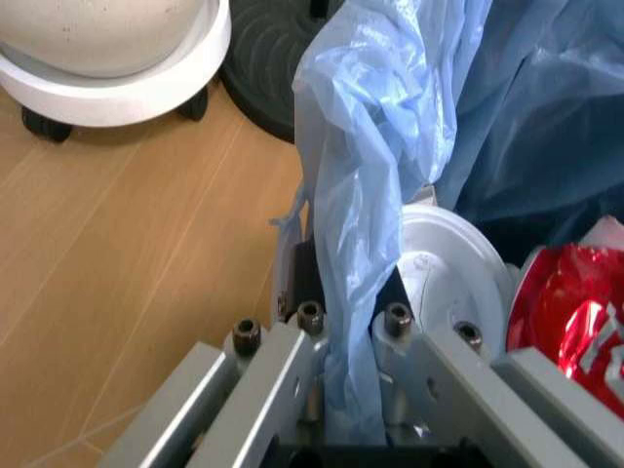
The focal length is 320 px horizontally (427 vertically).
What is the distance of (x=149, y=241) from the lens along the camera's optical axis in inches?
19.49

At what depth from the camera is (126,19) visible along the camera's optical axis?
0.407 m

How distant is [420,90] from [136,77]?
509 mm

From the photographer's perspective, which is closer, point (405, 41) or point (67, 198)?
point (405, 41)

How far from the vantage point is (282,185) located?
57.3cm

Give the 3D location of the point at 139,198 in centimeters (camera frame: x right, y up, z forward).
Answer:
(-27.9, 4.3, 52.1)

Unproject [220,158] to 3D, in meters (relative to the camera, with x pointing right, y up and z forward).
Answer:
(-0.160, 0.102, 0.576)

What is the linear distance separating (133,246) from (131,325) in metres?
0.096

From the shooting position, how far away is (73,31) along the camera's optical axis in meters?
0.392

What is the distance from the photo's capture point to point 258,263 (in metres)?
0.509

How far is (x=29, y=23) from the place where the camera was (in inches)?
14.90

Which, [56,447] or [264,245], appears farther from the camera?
[264,245]

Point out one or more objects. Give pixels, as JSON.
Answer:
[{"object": "lid", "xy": [439, 274]}, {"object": "bag", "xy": [380, 146]}, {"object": "can", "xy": [575, 321]}]

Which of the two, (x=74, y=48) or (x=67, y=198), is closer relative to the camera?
(x=74, y=48)

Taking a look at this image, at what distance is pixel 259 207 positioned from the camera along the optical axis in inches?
21.65

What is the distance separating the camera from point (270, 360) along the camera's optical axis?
0.077m

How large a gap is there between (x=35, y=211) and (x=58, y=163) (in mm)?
72

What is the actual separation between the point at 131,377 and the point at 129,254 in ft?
0.462
